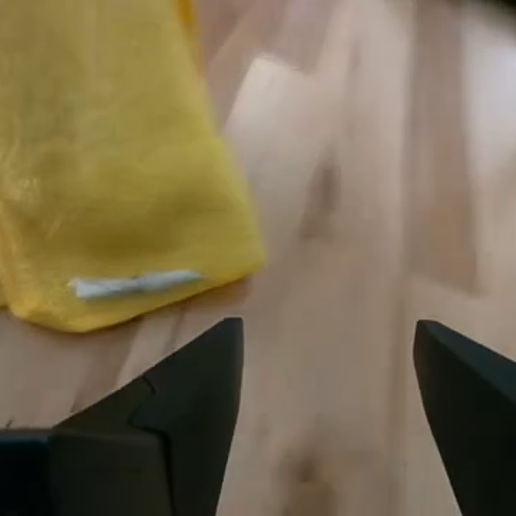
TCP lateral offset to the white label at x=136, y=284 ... 60 mm to the left
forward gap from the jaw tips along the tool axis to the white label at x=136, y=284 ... 39 mm
